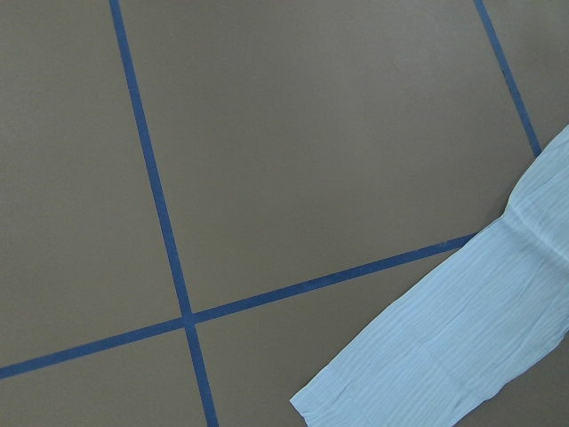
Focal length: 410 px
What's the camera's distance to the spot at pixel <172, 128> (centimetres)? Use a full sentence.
In camera coordinates, the spot at pixel <172, 128> has a depth of 42 cm.

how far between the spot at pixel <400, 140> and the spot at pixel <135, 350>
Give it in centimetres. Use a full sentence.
Measured point to point, the spot at pixel <400, 140> and the spot at pixel <135, 350> are 34 cm apart.

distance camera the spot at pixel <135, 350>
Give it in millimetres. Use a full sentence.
The spot at pixel <135, 350> has a depth from the camera of 386 mm.

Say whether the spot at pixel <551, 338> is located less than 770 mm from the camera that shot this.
yep

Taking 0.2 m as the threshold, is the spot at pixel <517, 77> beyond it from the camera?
yep

